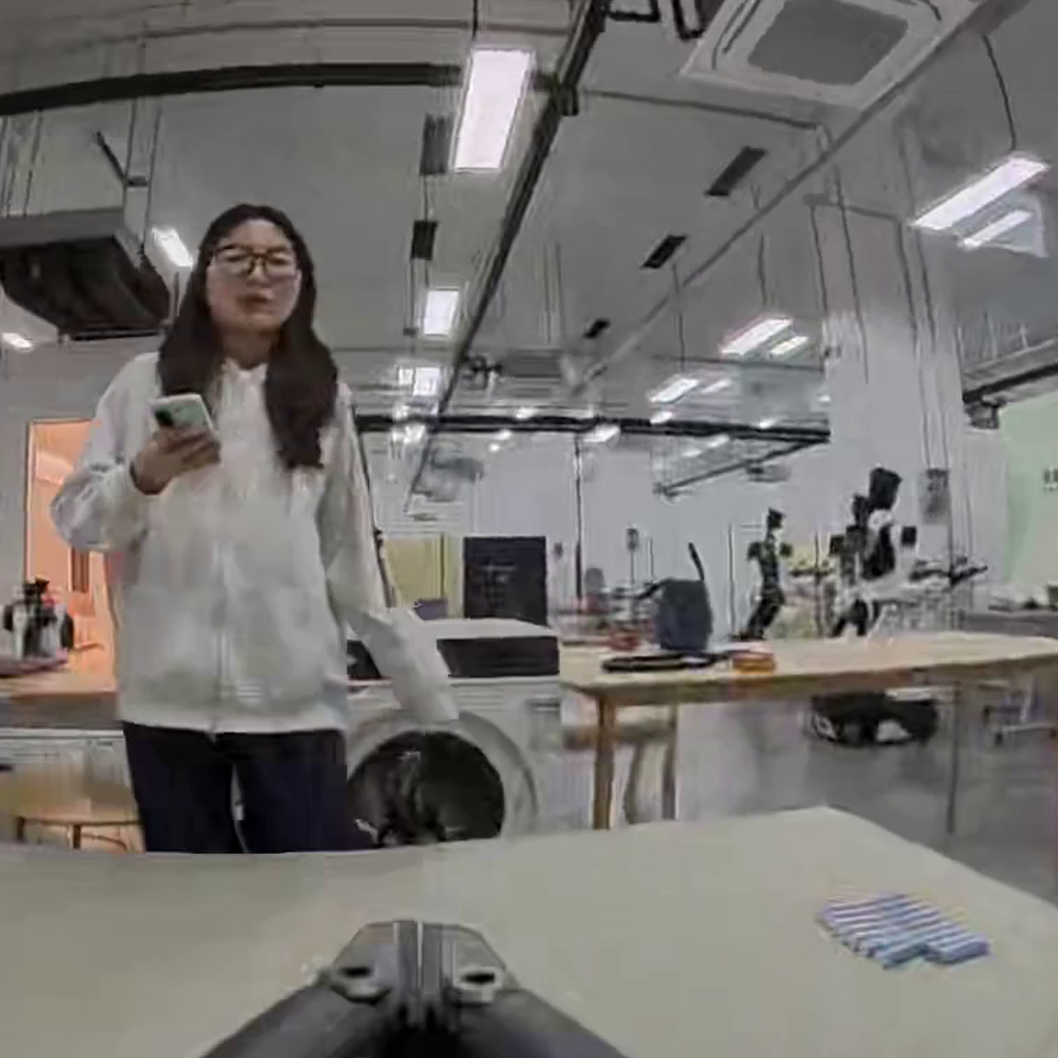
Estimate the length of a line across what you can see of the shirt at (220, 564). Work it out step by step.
Real size ≈ 43.7 cm
Edges: (115, 601), (370, 513)
Size in pixels = √((370 - 115)² + (601 - 513)²) = 270 px
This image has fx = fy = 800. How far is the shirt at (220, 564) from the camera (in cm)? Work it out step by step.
Depth = focal length × real size / size in pixels = 800 × 43.7 / 270 = 129.5 cm
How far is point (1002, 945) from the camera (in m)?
0.644
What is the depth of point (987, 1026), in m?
0.513
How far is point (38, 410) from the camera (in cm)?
644.1
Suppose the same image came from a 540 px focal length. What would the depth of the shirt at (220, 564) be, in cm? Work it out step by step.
Depth = focal length × real size / size in pixels = 540 × 43.7 / 270 = 87.4 cm
